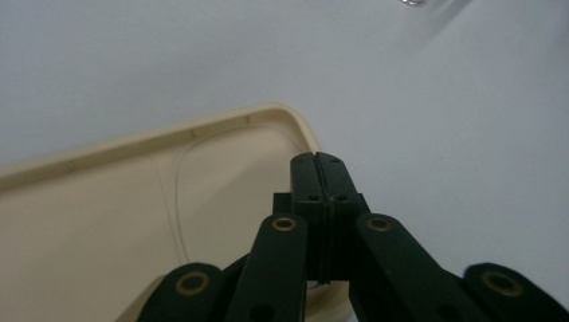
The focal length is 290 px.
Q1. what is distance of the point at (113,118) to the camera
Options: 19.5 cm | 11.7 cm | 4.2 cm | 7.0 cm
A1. 11.7 cm

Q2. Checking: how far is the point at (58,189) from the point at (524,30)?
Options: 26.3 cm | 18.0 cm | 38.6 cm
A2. 26.3 cm

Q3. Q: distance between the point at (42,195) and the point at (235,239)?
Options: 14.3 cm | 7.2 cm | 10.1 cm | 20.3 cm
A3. 7.2 cm

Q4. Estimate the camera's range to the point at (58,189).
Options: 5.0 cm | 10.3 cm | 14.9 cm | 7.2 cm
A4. 10.3 cm

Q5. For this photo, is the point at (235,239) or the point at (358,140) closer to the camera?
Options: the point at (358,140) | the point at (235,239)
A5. the point at (235,239)

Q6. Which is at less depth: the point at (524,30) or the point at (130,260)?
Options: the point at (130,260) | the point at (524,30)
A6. the point at (130,260)

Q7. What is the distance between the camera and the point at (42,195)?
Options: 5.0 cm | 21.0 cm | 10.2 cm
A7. 10.2 cm

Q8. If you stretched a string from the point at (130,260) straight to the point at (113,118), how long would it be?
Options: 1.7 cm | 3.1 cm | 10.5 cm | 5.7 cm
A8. 5.7 cm

